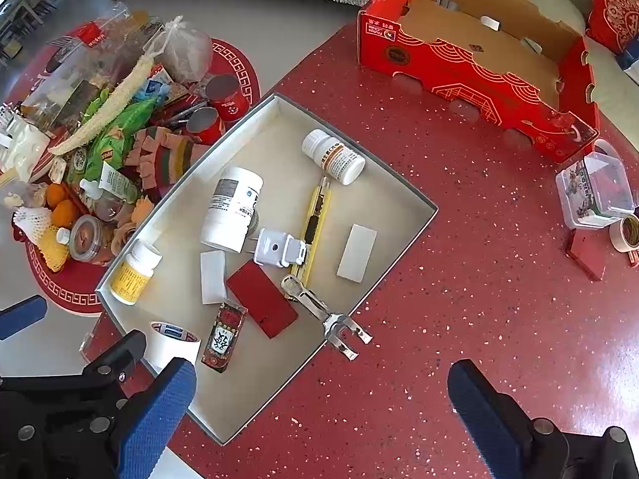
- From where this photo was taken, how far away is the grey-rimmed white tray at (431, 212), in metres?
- 0.259 m
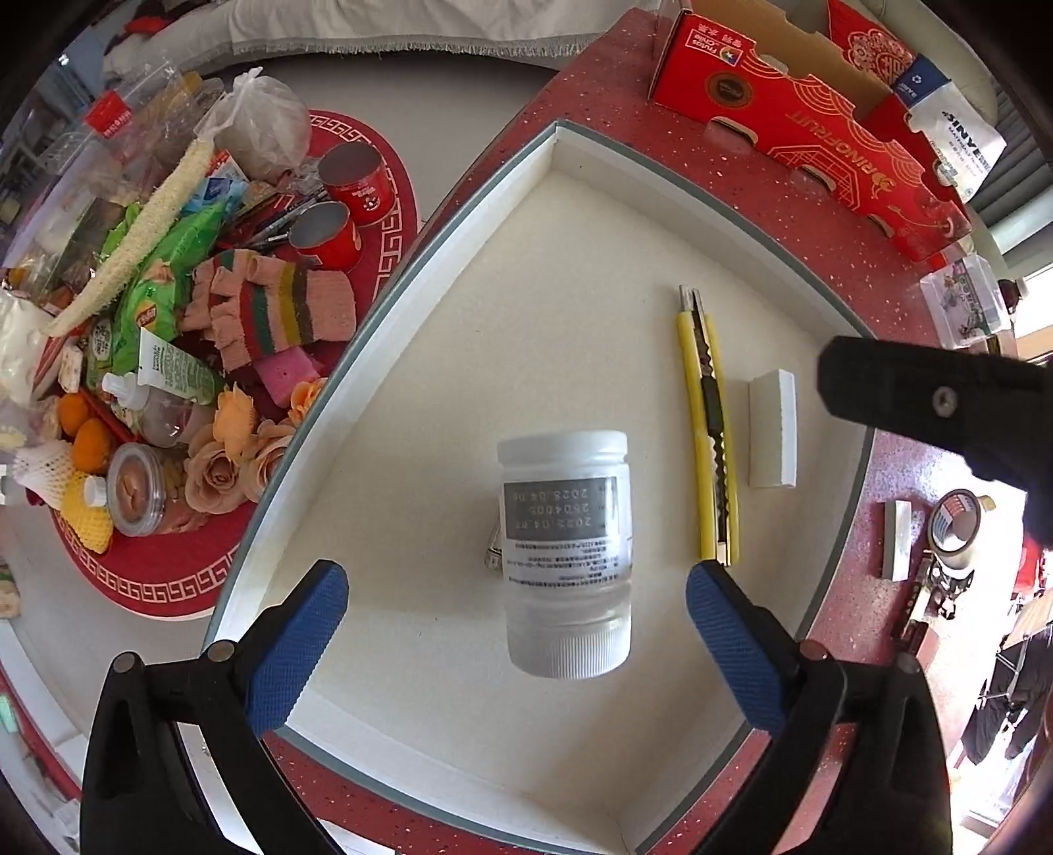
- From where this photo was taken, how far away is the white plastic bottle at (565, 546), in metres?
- 0.101 m
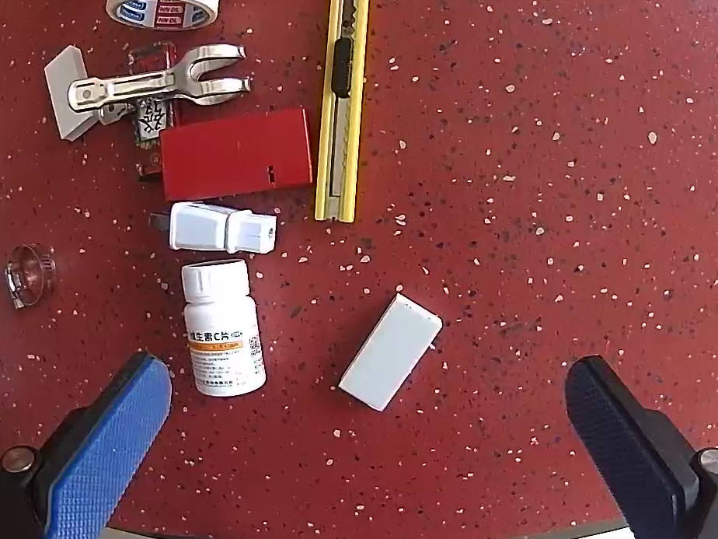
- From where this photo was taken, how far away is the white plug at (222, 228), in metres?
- 0.190 m
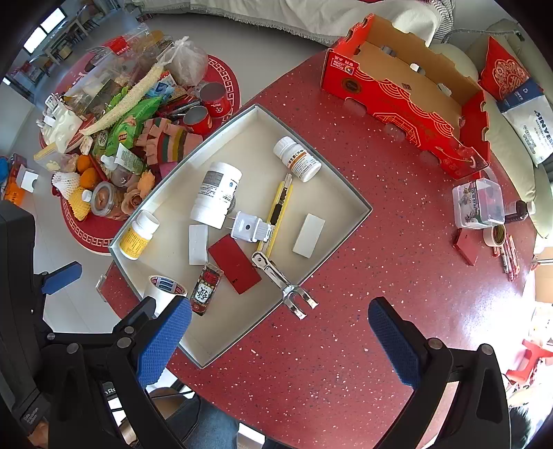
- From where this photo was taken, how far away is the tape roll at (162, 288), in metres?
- 0.217 m
